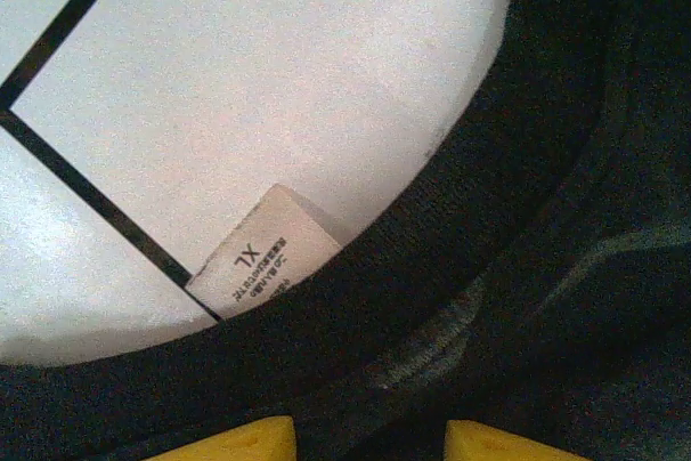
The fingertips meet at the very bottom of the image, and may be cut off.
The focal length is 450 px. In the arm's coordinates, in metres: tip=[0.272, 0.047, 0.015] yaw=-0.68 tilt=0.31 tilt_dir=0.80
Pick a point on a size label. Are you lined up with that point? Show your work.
Size label: pixel (262, 268)
Spot straight below the gripper: (369, 440)
Offset right in the image ≈ -0.023 m
Offset up in the image ≈ 0.036 m
Image right, in the arm's axes = (cos(yaw), sin(yaw)) = (cos(-0.68), sin(-0.68)) = (0.778, -0.629)
Image up, in the arm's axes = (-sin(yaw), cos(yaw)) = (0.629, 0.778)
Move = offset right * image right + offset up * image up = -0.023 * (0.778, -0.629) + 0.036 * (0.629, 0.778) = (0.005, 0.042) m
Goal = tip + move = (0.272, 0.047) + (0.005, 0.042) = (0.277, 0.089) m
Length of the move = sqrt(0.005^2 + 0.042^2) = 0.042 m
Lined up (within 0.02 m)? 0.042 >= 0.02, so no
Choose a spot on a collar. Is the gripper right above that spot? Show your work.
Collar: pixel (456, 228)
Spot straight below the gripper: (369, 440)
Offset right in the image ≈ 0.017 m
Offset up in the image ≈ 0.044 m
Image right, in the arm's axes = (cos(yaw), sin(yaw)) = (cos(-0.68), sin(-0.68)) = (0.778, -0.629)
Image up, in the arm's axes = (-sin(yaw), cos(yaw)) = (0.629, 0.778)
Move = offset right * image right + offset up * image up = 0.017 * (0.778, -0.629) + 0.044 * (0.629, 0.778) = (0.041, 0.024) m
Goal = tip + move = (0.272, 0.047) + (0.041, 0.024) = (0.313, 0.071) m
Length of the move = sqrt(0.041^2 + 0.024^2) = 0.048 m
Lined up (within 0.02 m)? 0.048 >= 0.02, so no
